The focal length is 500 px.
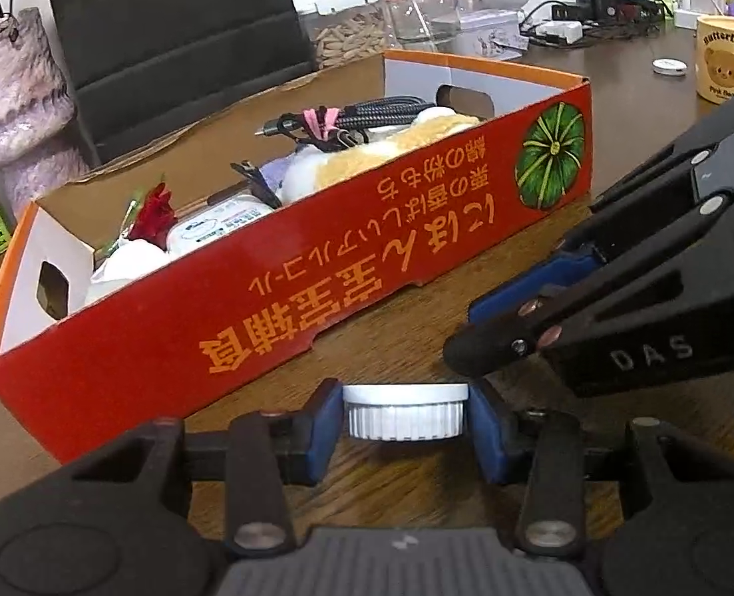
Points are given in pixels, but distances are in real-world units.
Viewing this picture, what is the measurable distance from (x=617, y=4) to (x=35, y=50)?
90.5 cm

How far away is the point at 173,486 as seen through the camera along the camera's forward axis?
0.083 m

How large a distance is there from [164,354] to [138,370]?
13 millimetres

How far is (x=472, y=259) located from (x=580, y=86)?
4.45 inches

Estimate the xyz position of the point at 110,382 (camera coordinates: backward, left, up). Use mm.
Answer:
(-180, 104, -35)

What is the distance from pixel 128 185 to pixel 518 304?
0.323 meters

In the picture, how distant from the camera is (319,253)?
20.1 centimetres

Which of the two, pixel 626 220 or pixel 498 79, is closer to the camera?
pixel 626 220

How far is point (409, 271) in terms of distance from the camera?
0.232 metres

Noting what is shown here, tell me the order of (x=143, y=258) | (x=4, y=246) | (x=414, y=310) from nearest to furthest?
1. (x=414, y=310)
2. (x=143, y=258)
3. (x=4, y=246)

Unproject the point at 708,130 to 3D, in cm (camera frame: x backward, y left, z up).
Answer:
(-13.6, -11.9, 5.8)

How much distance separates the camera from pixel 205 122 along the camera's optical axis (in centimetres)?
36.3

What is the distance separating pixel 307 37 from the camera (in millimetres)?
510

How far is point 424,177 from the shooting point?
208mm

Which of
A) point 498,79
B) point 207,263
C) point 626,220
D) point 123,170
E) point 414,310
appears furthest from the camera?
point 123,170

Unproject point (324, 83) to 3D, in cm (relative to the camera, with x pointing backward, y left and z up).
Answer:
(-39.6, 3.9, 18.2)

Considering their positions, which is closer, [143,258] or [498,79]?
[143,258]

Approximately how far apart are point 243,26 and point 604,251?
1.530 ft

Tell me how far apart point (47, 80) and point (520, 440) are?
55.7 centimetres

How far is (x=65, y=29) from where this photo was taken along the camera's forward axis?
387 millimetres

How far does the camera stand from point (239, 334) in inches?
7.91

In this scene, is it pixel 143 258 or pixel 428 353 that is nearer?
pixel 428 353

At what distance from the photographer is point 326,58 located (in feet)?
1.736
